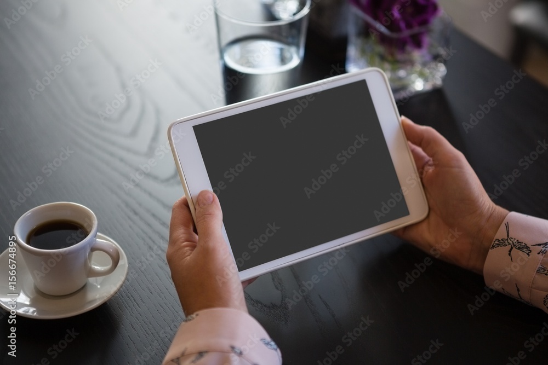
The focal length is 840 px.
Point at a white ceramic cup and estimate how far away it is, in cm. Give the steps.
Position in the image: (65, 259)
Endpoints: (26, 213), (96, 276)
Span in the image = √((96 − 26)² + (276 − 213)²) = 94 px
Physical span ≈ 7.7 cm
Distance from the camera = focal length × physical span ÷ span in the image = 840 × 7.7 ÷ 94 = 68.8 cm
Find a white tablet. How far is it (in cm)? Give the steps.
Position in the image: (303, 169)
Endpoints: (181, 180), (411, 158)
Span in the image = √((411 − 181)² + (180 − 158)²) = 231 px
Physical span ≈ 20.6 cm
Distance from the camera = focal length × physical span ÷ span in the image = 840 × 20.6 ÷ 231 = 74.9 cm
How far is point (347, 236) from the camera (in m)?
0.752
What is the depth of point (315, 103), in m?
0.766
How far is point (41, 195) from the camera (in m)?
0.783
